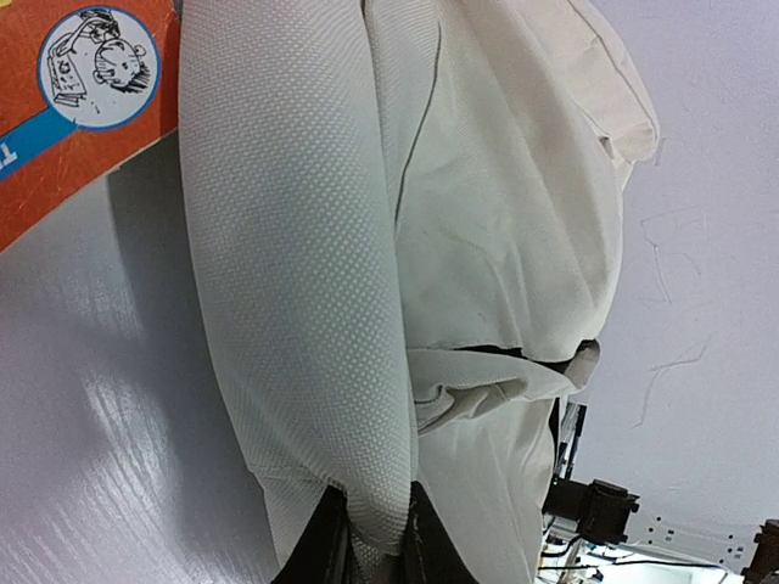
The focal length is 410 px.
Which way, and how far, should the hand shift sideways to be centered on the orange book located at (73, 110)?
Options: left: 5.1 centimetres | right: 5.1 centimetres
Answer:
left: 5.1 centimetres
gripper cam: up or down to line up with the orange book located at (73, 110)?
Options: down | up
Answer:
up
